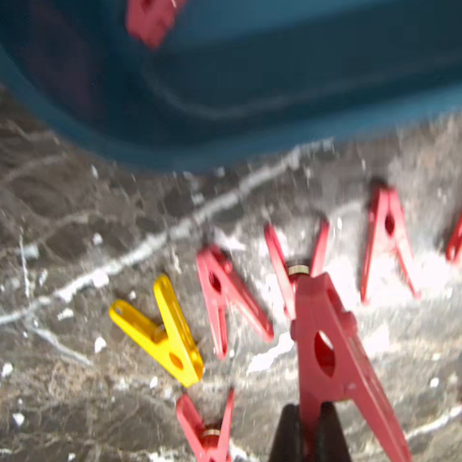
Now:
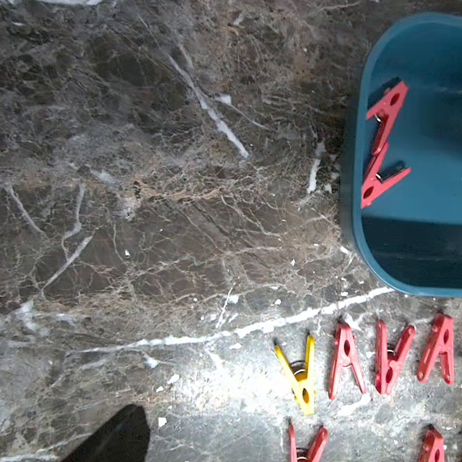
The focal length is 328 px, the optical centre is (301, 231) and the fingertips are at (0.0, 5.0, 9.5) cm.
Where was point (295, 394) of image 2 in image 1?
[161, 362]
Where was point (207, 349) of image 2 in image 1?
[30, 325]
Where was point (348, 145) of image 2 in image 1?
out of view
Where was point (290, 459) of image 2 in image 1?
[190, 439]
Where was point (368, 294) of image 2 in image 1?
[240, 189]
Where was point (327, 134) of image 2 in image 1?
out of view
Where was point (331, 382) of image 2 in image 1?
[216, 332]
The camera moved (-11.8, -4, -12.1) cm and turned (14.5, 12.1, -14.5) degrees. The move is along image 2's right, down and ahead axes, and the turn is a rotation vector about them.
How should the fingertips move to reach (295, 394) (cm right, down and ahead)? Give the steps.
Match in image 1: (161, 362)
Lens distortion: small
Without the rotation = (161, 362) rotated by (-14.5, -12.1, 14.5) degrees = (-12, 436)
Shift in x = -12 - 295 = -307 px
Pixels from centre = -12 - 301 = -313 px
Depth = (focal length × move right - pixels from centre × move ahead) / shift = (328 × (-11.8) - (-313) × (-12.1)) / (-307) = (-3870.4 - 3787.3) / (-307) = -7657.7 / (-307) = 24.9 cm
Right of the camera ≈ -0.5 cm
Down from the camera ≈ 11.7 cm
Offset = (right, down, depth) - fingertips = (-0.5, 11.7, 24.9) - (0.0, 5.0, 9.5) = (-0.5, 6.7, 15.4) cm
Would closing now pinch that exact spot? no
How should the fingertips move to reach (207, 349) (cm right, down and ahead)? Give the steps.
Match in image 1: (30, 325)
Lens distortion: small
Without the rotation = (30, 325) rotated by (-14.5, -12.1, 14.5) degrees = (-188, 350)
Shift in x = -188 - 207 = -395 px
Pixels from centre = -188 - 301 = -489 px
Depth = (focal length × move right - pixels from centre × move ahead) / shift = (328 × (-11.8) - (-489) × (-12.1)) / (-395) = (-3870.4 - 5916.9) / (-395) = -9787.3 / (-395) = 24.8 cm
Right of the camera ≈ -7.1 cm
Down from the camera ≈ 8.4 cm
Offset = (right, down, depth) - fingertips = (-7.1, 8.4, 24.8) - (0.0, 5.0, 9.5) = (-7.1, 3.4, 15.3) cm
Would closing now pinch that exact spot? no
